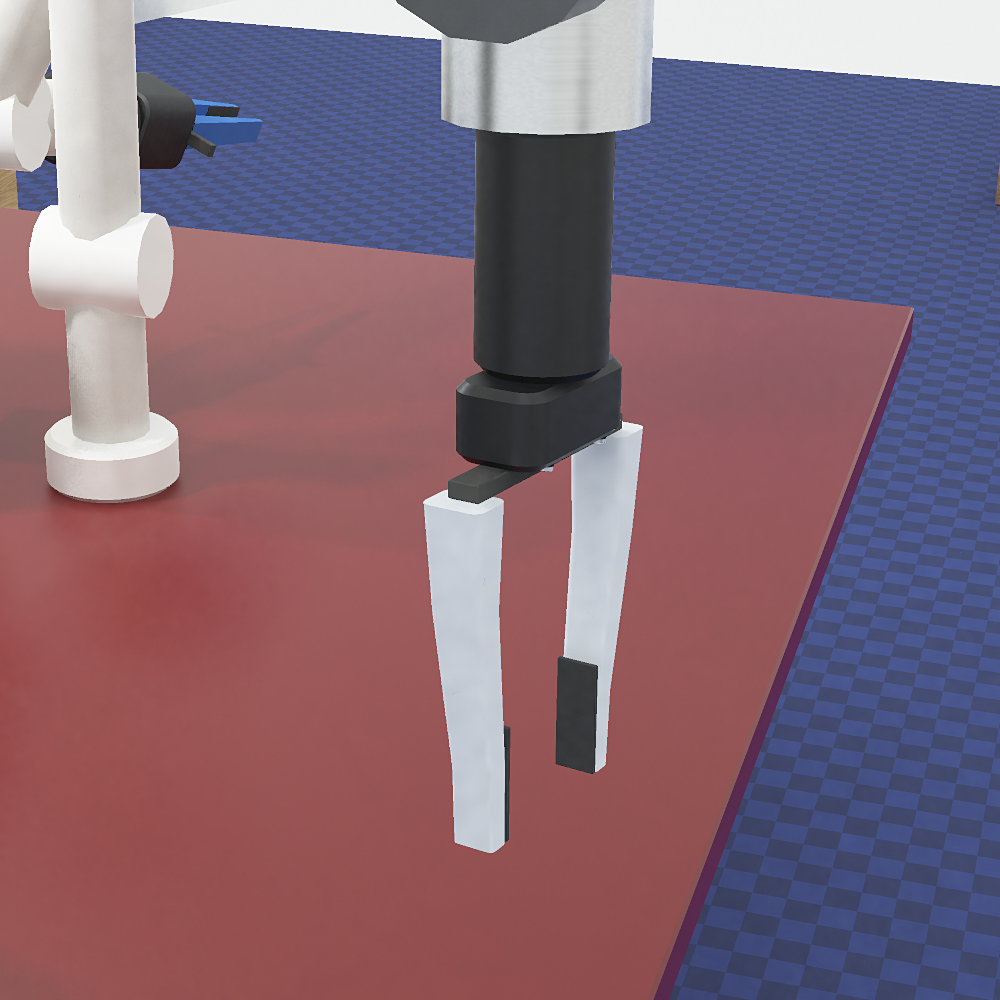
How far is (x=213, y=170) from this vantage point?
4.507m

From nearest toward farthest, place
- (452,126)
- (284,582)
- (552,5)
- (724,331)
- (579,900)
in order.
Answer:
(552,5), (579,900), (284,582), (724,331), (452,126)

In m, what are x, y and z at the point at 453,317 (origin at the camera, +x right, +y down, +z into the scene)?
(-0.037, -0.146, 1.719)

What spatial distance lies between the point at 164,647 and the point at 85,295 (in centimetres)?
25.6

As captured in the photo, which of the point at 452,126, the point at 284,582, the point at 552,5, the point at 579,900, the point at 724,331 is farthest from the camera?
the point at 452,126

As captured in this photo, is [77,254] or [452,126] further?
[452,126]

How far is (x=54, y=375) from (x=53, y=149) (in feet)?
0.732

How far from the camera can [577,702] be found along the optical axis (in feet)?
2.417

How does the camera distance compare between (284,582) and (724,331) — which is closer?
(284,582)

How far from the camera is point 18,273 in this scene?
1.799 meters

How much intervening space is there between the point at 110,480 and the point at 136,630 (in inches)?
7.02

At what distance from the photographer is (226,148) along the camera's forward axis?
15.346ft

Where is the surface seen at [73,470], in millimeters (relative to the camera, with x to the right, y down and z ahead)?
(-269, -19, 1358)

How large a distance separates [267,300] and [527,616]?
600 millimetres

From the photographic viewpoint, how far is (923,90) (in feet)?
17.593

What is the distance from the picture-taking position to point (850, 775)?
2295 mm

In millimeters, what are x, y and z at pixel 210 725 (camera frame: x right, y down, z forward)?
(-149, 116, 1109)

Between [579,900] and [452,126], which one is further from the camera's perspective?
[452,126]

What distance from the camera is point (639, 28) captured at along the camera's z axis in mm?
622

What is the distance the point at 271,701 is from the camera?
113.4cm

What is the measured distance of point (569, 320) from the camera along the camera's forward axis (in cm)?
64.8

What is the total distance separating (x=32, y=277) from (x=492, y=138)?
743mm

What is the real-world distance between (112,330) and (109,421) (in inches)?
2.38
